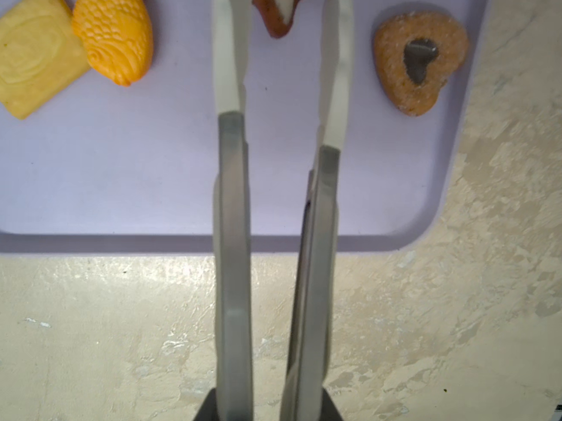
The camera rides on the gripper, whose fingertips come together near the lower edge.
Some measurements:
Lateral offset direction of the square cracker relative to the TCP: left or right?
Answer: Left.
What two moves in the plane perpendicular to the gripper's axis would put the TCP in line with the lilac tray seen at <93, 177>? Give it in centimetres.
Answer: 11.0 centimetres left, then 4.2 centimetres up.
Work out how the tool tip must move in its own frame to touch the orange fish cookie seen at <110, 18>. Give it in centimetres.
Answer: 7.6 centimetres left, then 11.6 centimetres up, then 10.4 centimetres forward.
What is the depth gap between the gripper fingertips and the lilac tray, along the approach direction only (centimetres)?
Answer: Around 11.4 centimetres.
